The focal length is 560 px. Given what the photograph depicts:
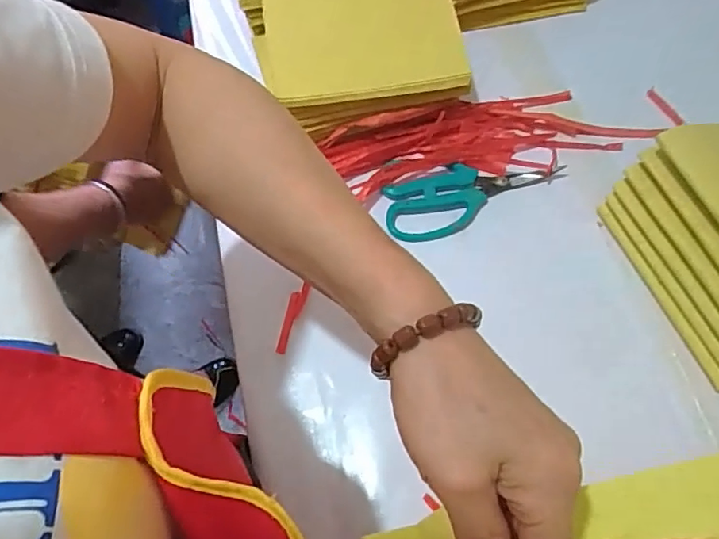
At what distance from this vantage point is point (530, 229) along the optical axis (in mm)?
464

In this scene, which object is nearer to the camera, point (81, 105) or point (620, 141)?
point (81, 105)

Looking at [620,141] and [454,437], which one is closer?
[454,437]

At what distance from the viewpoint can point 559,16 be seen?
1.898ft

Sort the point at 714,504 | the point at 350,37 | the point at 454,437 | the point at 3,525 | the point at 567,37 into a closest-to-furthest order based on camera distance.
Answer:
the point at 3,525 < the point at 454,437 < the point at 714,504 < the point at 350,37 < the point at 567,37

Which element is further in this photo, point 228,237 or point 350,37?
point 350,37

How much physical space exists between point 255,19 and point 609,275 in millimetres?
380

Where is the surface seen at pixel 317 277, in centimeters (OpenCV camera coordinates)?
(-1.9, 0.3, 25.5)

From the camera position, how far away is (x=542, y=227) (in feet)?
1.521

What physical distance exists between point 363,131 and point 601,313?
0.241 metres

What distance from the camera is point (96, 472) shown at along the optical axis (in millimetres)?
145

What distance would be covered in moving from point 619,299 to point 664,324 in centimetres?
3.5

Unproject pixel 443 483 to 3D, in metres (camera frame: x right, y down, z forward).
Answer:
(0.029, 0.075, 0.197)

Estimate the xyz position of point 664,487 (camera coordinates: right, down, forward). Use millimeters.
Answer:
(142, 101, 261)

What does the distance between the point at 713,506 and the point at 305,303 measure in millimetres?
285

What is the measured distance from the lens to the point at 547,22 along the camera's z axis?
0.580 metres

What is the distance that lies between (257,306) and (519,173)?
24.7 cm

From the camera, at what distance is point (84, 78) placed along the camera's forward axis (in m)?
0.224

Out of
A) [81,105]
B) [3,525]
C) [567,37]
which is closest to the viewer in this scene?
[3,525]

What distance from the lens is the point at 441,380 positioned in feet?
0.676

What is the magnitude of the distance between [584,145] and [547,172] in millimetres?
51

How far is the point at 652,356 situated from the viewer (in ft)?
1.323

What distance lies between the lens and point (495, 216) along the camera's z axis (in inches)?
18.52
